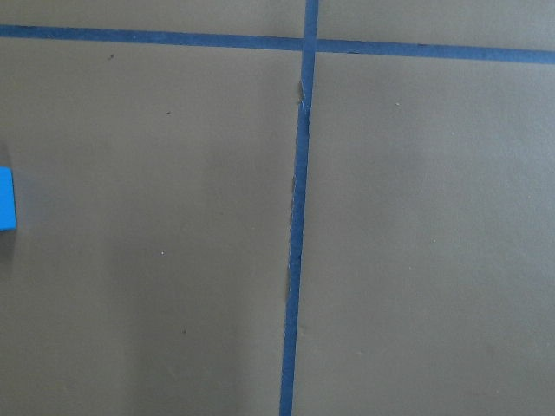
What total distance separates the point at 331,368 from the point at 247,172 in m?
0.17

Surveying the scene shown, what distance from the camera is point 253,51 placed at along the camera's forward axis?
32.2cm

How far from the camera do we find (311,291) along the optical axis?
0.33 meters

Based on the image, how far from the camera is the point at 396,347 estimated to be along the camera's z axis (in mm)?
324

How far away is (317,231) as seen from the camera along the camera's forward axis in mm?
324

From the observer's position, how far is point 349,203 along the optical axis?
32.3 cm

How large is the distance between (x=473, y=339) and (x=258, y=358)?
0.571 feet

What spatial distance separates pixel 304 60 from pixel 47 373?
1.093 ft

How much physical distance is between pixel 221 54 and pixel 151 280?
0.19m

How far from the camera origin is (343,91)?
0.32m

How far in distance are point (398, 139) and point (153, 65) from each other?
206 mm

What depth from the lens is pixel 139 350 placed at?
0.33 metres

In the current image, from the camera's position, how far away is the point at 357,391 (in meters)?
0.33

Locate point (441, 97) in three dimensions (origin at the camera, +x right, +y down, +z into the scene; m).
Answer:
(0.130, -0.087, 0.320)

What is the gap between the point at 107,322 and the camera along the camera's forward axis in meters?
0.33

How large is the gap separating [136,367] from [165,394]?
32mm

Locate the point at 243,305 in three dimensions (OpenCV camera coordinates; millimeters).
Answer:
(-29, 80, 326)

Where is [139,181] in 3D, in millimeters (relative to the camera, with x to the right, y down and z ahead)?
(-113, -20, 327)
